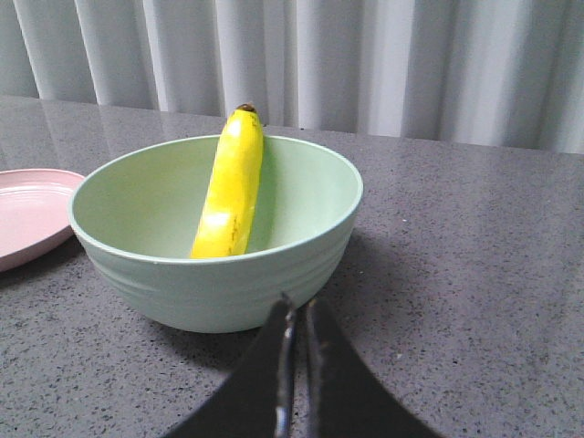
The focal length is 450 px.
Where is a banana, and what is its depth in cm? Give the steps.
Location: (224, 230)
Edges: (211, 178), (258, 190)
Size in the image = sqrt((258 - 211)^2 + (190 - 178)^2) = 49 px
Physical size: about 3.8 cm
Distance from the camera = focal length * physical size / size in the image = 450 * 3.8 / 49 = 34.9 cm
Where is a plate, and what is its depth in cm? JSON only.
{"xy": [35, 195], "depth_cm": 49.6}
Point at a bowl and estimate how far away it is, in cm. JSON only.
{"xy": [134, 212], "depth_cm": 35.7}
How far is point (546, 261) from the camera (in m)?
0.38
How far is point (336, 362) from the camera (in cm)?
8.3
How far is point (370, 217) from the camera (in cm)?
45.7
